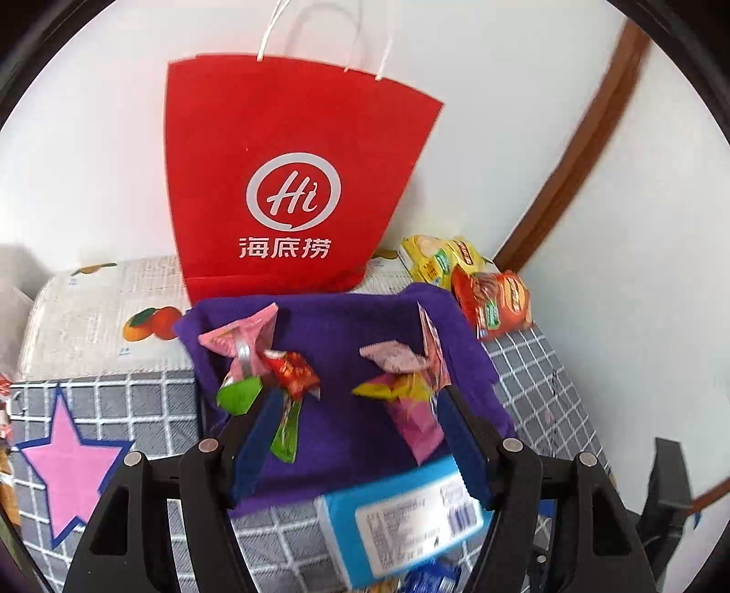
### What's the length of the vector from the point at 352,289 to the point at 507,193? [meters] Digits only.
0.400

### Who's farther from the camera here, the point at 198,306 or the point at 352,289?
point at 352,289

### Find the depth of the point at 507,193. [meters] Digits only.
0.492

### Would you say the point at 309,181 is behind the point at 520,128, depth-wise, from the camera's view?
No.

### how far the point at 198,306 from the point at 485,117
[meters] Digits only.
0.481

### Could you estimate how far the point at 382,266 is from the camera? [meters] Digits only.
0.453

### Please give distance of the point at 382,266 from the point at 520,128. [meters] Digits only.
0.371

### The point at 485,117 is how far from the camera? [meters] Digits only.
0.327

